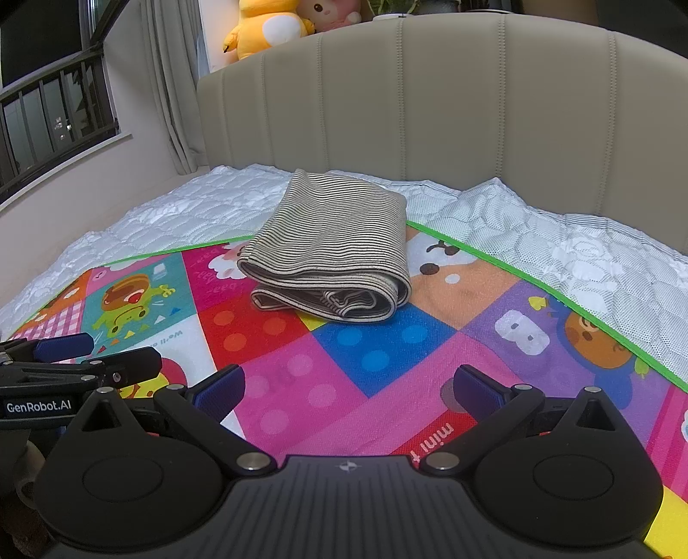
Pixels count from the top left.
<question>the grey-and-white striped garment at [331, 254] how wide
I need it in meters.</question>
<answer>0.15 m</answer>
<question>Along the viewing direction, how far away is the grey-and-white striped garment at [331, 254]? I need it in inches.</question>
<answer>12 in</answer>
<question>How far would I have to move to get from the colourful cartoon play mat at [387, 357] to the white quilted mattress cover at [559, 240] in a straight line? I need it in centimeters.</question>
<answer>29 cm</answer>
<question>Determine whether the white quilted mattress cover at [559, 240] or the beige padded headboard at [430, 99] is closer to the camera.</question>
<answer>The white quilted mattress cover</answer>
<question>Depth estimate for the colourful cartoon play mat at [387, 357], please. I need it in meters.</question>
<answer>0.25 m</answer>
